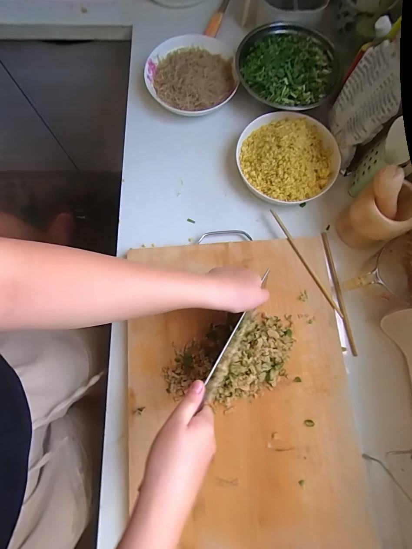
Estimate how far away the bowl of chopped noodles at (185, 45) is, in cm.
58.3
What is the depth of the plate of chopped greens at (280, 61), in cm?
55.2
